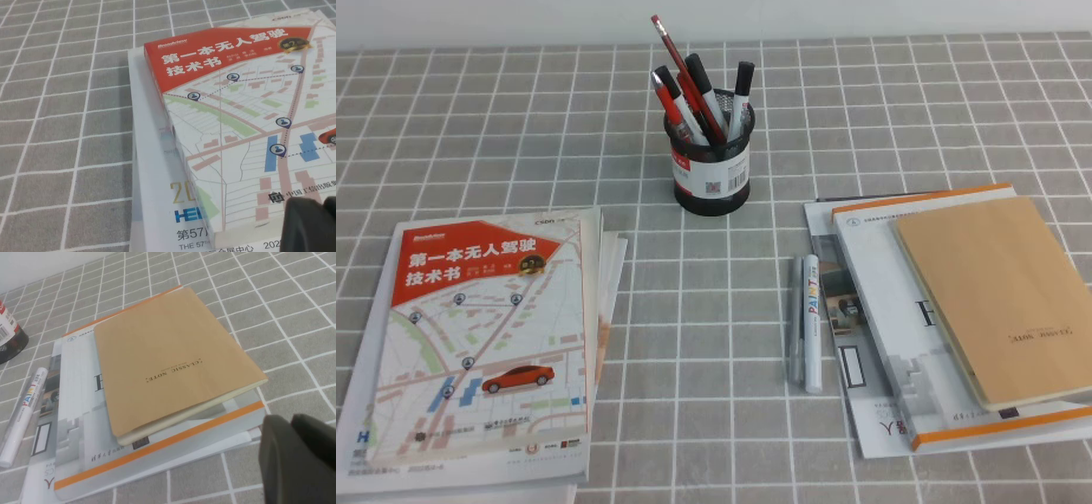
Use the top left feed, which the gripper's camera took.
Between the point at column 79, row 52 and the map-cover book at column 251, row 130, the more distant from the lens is the point at column 79, row 52.
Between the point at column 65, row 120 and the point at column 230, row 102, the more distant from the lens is the point at column 65, row 120.
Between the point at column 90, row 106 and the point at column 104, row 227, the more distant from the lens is the point at column 90, row 106.
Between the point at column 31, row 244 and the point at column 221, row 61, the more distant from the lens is the point at column 221, row 61.
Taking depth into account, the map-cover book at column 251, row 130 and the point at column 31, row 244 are 6.8in apart.
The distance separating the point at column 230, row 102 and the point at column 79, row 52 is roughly 9.8in.
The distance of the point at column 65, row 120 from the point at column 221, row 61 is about 6.2in.
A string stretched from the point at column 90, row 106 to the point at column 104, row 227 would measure 6.1in.
